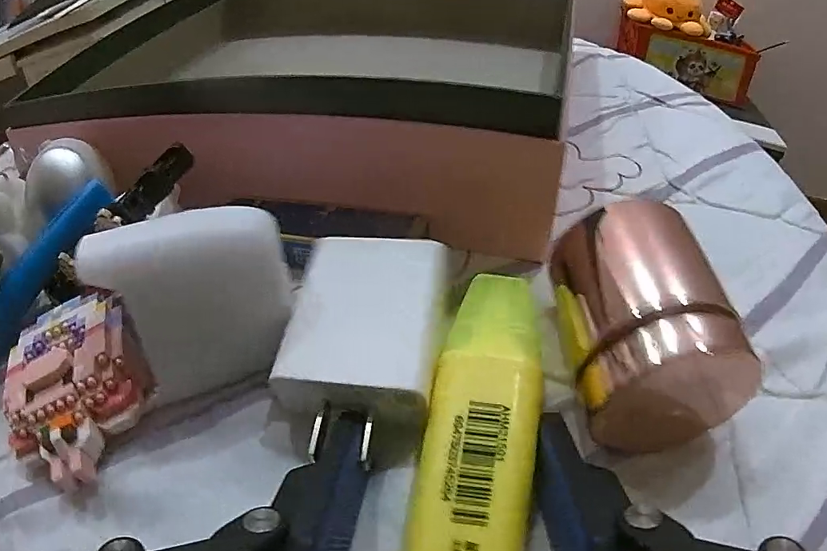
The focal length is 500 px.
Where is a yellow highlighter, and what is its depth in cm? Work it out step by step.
Location: (472, 487)
Opposite edges: (418, 466), (531, 483)
Size in the image = √((531 - 418)² + (483 - 466)²) = 114 px
Physical size ≈ 2.3 cm
Distance from the camera = focal length · physical size / size in the image = 500 · 2.3 / 114 = 10.1 cm
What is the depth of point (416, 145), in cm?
14.0
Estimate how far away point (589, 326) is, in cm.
10.9
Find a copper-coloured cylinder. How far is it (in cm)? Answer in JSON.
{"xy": [663, 361], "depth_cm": 9.3}
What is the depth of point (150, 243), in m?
0.102
